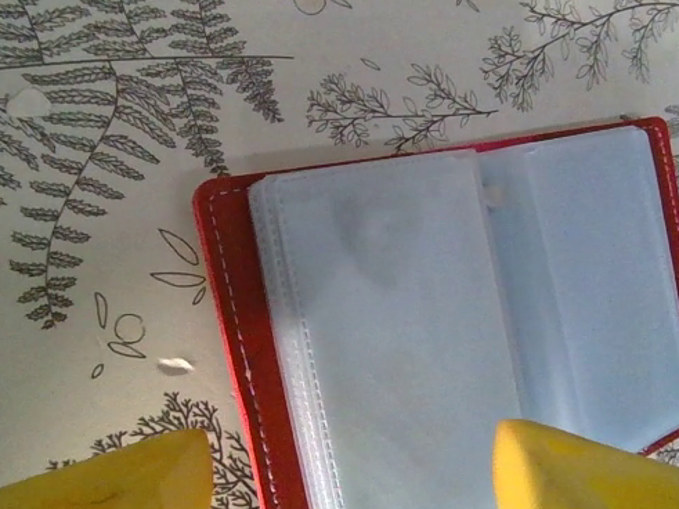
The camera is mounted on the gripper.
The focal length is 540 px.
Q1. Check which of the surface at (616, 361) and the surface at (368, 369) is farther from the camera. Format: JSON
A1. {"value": "surface at (616, 361)"}

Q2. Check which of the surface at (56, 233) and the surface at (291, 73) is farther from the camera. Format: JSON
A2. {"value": "surface at (291, 73)"}

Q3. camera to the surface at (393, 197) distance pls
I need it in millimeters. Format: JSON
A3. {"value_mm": 121}

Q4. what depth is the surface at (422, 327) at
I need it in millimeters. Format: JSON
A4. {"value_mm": 122}

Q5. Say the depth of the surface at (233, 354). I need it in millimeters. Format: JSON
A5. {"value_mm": 108}

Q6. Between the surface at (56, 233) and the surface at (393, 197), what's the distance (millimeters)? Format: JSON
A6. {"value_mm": 69}

